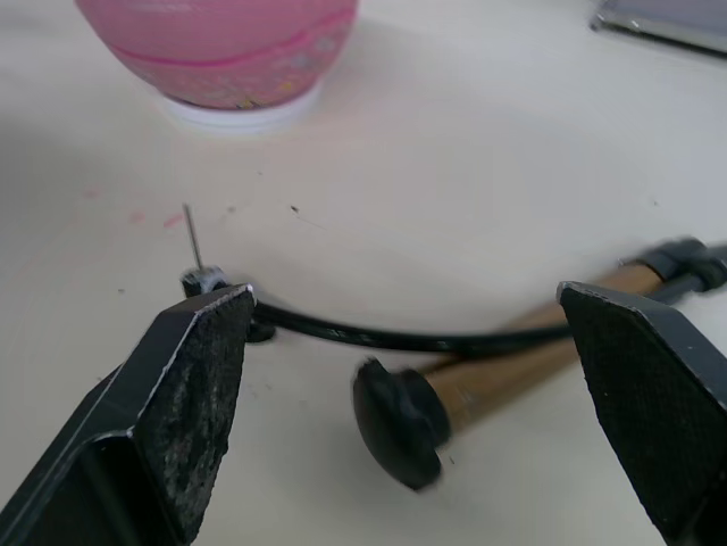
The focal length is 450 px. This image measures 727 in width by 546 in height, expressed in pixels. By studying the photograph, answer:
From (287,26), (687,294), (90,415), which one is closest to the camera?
(90,415)

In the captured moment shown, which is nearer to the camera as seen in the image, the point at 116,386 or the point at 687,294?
the point at 116,386

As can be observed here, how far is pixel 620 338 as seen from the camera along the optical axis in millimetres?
78

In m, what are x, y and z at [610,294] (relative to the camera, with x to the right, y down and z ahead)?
(0.049, 0.005, 0.087)

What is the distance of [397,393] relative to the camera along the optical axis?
143mm

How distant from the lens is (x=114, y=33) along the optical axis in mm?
235

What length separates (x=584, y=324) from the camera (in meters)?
0.09

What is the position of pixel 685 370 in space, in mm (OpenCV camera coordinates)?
(46, 15, 62)

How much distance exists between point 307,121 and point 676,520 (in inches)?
12.57

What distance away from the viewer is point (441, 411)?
143mm

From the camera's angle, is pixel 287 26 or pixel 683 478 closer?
pixel 683 478

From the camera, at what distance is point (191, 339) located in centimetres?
6.9

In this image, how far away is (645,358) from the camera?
7.1 cm

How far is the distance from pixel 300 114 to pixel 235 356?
283mm

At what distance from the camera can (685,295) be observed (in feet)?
0.65

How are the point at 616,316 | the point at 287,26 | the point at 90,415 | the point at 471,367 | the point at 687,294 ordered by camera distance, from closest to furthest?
1. the point at 90,415
2. the point at 616,316
3. the point at 471,367
4. the point at 687,294
5. the point at 287,26

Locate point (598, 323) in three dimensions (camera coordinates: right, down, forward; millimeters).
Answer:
(46, 11, 86)

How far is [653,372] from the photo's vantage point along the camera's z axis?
0.226 ft

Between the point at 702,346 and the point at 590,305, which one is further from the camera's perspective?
the point at 590,305

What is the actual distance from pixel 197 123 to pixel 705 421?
1.063 feet

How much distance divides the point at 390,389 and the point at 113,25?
0.24 meters

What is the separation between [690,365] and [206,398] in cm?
7.4

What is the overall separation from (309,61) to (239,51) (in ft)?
0.16
